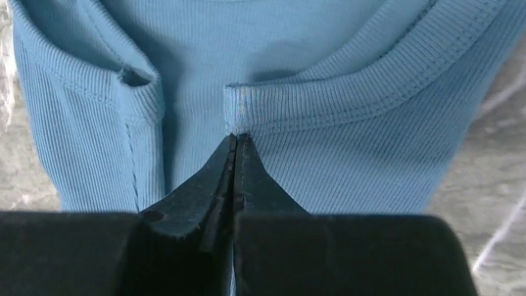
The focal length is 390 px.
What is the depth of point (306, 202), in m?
0.170
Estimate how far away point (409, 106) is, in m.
0.147
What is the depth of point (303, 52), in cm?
15.8
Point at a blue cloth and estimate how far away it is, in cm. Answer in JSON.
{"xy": [347, 36], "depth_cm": 15.0}
